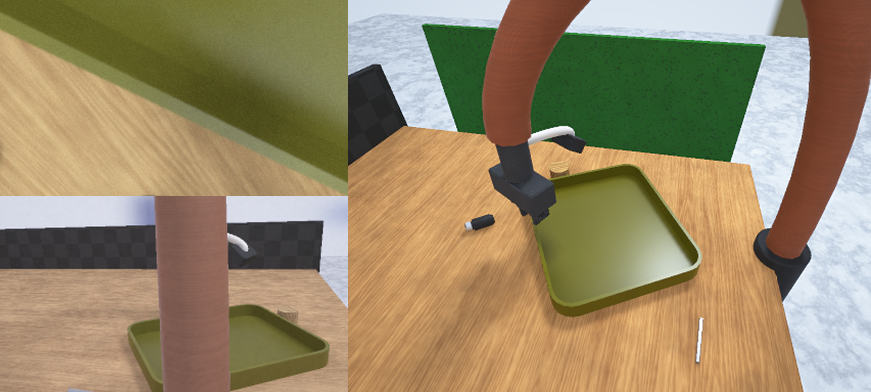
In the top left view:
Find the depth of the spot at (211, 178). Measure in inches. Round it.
Looks like 8 inches.
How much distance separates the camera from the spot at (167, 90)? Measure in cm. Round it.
About 15 centimeters from the camera.
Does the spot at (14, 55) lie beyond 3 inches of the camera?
Yes
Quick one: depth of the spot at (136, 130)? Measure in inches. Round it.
Roughly 8 inches.
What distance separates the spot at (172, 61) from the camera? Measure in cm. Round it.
17 centimeters or so.
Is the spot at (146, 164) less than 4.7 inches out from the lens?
No
